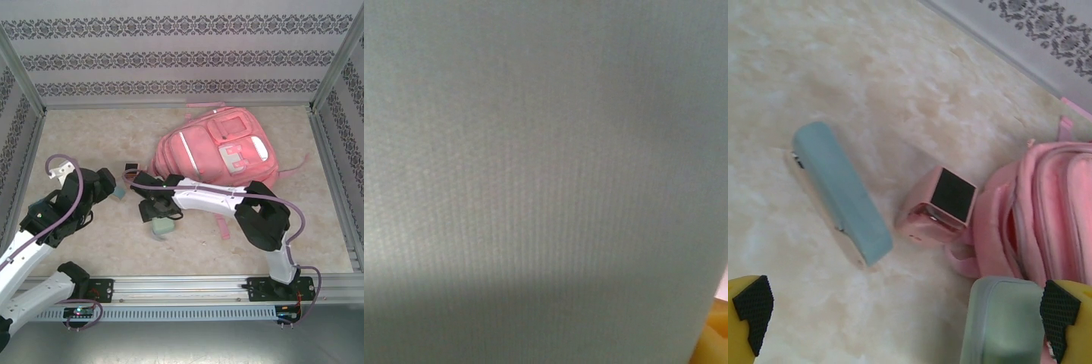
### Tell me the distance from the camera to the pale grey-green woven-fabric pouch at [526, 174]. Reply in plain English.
It's about 46mm away.

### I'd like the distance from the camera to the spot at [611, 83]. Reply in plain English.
Approximately 44mm.

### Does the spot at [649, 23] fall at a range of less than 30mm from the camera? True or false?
false

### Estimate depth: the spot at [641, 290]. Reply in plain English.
54mm or so.

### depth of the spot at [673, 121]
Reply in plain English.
About 47mm from the camera.

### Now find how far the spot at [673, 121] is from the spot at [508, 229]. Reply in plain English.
roughly 31mm

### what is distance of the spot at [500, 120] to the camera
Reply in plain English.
44mm.

